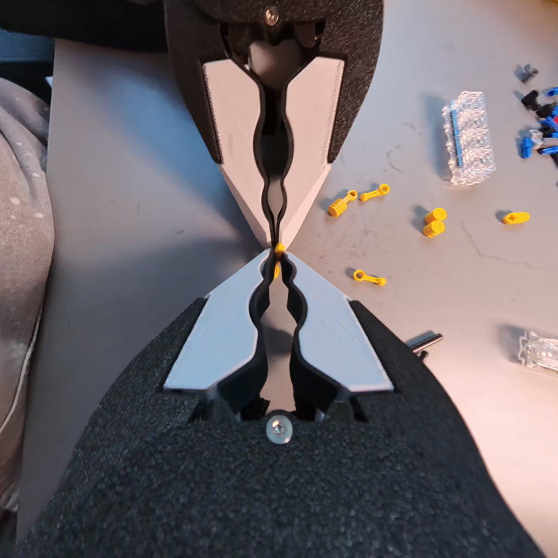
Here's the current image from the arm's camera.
In this photo, of the spot at pixel x=290, y=437 and the spot at pixel x=489, y=330, the one closer to the camera is the spot at pixel x=290, y=437.
Looking through the camera, the spot at pixel x=367, y=296 is about 16 cm away.
The range from the camera to the spot at pixel x=15, y=336 is 13 cm.
The depth of the spot at pixel x=171, y=209 is 17 cm.
The difference in camera distance, the spot at pixel x=400, y=269 minus the spot at pixel x=341, y=516, is 13 cm.
The Euclidean distance from the spot at pixel x=15, y=336 to the spot at pixel x=367, y=296 measures 21 cm.
